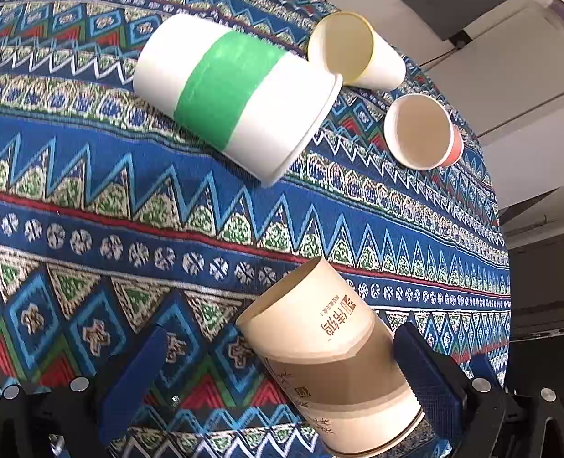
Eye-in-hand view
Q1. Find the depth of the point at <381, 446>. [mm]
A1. It's about 97 millimetres away.

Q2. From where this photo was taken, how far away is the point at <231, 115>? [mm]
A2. 115 millimetres from the camera.

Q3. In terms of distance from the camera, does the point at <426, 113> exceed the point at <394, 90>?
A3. No

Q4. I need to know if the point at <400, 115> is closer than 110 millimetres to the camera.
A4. No

